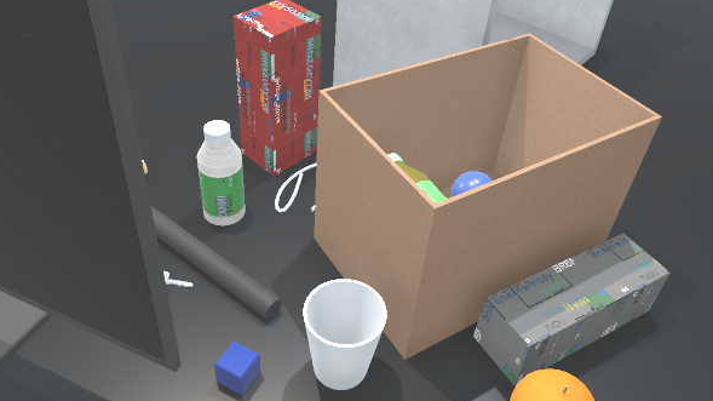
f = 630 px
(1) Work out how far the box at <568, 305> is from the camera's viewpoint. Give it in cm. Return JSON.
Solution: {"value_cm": 65.8}
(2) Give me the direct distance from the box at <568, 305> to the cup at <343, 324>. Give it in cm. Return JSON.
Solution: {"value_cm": 23.3}
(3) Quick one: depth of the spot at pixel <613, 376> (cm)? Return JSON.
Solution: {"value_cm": 68.2}
